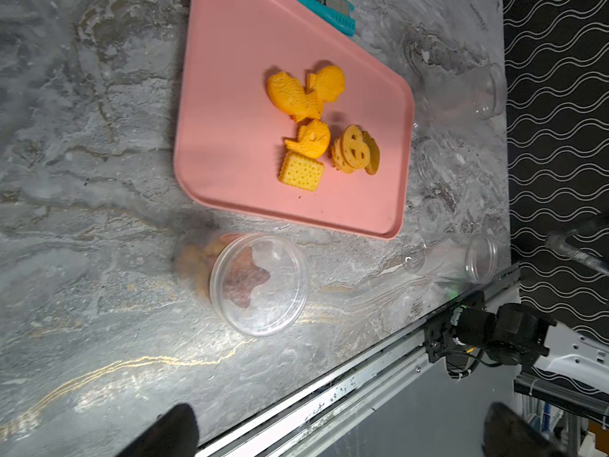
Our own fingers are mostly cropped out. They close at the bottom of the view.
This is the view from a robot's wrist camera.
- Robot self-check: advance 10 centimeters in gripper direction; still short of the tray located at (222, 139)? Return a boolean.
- True
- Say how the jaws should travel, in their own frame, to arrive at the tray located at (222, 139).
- Shift 11.5 centimeters left, 4.9 centimeters up and 24.2 centimeters forward.
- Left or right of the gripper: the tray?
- Pretty sure it's left.
